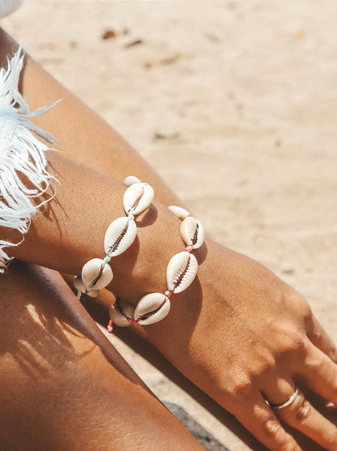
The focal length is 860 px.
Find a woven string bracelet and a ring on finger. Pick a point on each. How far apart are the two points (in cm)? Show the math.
Woven string bracelet: pixel (173, 279), depth ≈ 38.8 cm
Ring on finger: pixel (284, 402), depth ≈ 41.7 cm
Gap across the image ≈ 8.2 cm
Depth gap = 41.7 − 38.8 = 2.9 cm
Total distance = √(gap across the image² + depth gap²) = √(8.2² + 2.9²) = 8.7 cm
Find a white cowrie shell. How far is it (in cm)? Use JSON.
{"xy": [181, 271], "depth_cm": 39.0}
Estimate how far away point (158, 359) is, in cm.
45.0
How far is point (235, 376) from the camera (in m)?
0.40
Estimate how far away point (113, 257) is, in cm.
37.8
